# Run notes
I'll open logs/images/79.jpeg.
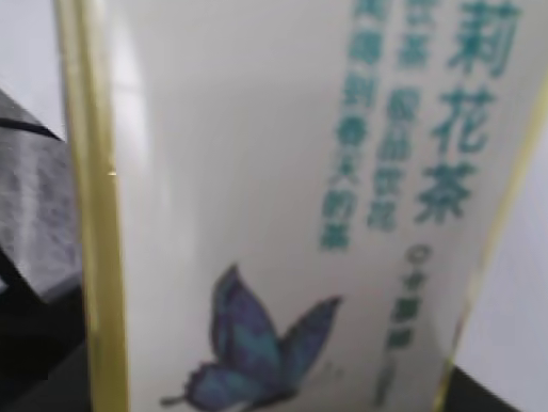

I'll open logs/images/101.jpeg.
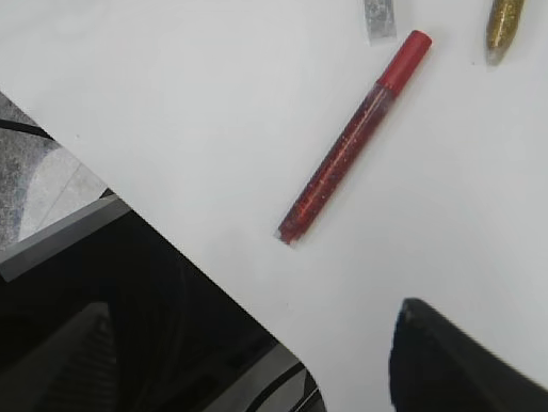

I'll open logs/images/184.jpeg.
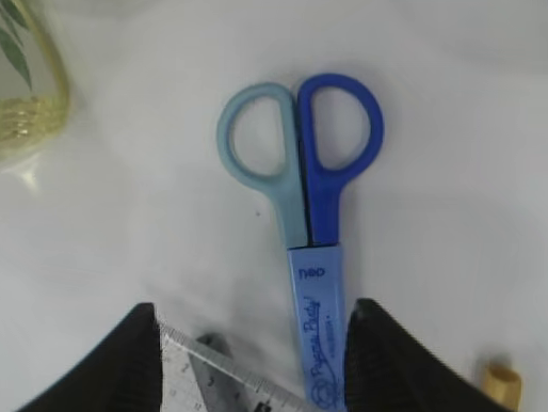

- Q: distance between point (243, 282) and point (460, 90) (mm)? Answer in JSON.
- {"estimate_mm": 95}
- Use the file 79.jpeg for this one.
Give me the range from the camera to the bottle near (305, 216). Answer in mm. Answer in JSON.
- {"estimate_mm": 55}
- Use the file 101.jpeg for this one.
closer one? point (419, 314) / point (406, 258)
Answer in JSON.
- {"estimate": "point (419, 314)"}
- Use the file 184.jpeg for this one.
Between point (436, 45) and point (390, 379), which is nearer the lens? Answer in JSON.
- {"estimate": "point (390, 379)"}
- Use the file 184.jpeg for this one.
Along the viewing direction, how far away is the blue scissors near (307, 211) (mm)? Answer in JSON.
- {"estimate_mm": 176}
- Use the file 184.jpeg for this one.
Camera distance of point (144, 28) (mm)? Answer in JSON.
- {"estimate_mm": 170}
